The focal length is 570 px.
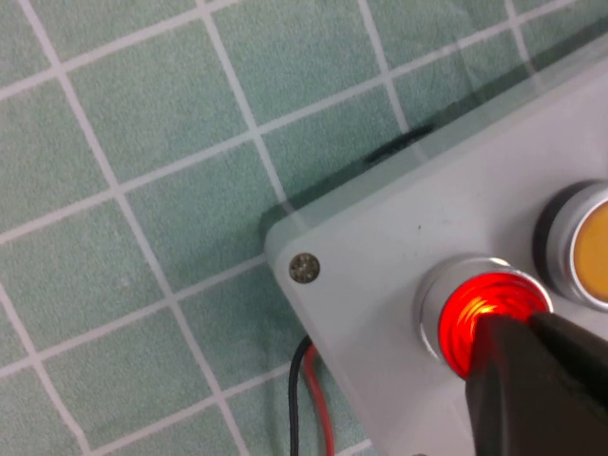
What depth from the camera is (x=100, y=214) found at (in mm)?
182

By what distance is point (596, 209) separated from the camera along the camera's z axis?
4.81 inches

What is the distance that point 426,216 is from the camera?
0.426ft

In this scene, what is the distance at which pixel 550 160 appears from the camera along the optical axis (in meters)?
0.130

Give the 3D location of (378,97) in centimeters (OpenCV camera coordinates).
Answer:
(2.6, -4.5, 18.8)

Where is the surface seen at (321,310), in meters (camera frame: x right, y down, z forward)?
(0.005, 0.017, 0.130)

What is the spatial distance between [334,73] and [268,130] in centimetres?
2.8

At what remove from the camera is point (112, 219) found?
0.183m

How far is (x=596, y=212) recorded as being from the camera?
122 millimetres

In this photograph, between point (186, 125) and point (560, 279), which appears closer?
point (560, 279)

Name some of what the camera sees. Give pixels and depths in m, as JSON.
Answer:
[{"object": "glowing button switch", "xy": [470, 308], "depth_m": 0.118}]

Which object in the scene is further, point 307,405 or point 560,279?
point 307,405

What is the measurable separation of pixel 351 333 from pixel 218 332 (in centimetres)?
7.4

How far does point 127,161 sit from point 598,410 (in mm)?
146

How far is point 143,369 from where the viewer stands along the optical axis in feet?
0.630

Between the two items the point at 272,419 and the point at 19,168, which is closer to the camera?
the point at 19,168

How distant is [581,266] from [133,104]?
13.2 centimetres

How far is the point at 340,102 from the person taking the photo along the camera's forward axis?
187 mm
